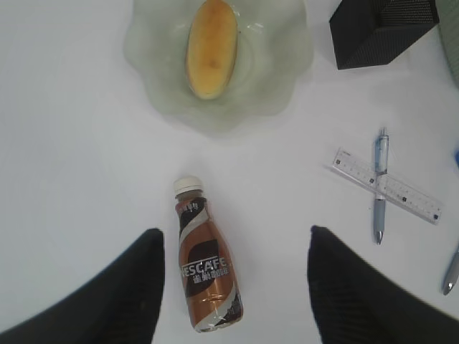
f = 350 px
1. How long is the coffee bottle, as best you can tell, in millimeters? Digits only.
164
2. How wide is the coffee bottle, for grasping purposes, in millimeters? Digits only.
55
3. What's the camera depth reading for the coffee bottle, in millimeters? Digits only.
367
